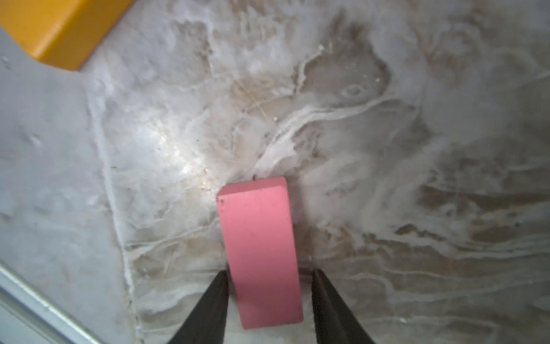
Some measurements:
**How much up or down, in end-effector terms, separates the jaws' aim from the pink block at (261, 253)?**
Offset is 24 mm up.

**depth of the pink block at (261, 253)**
The depth is 80 mm.

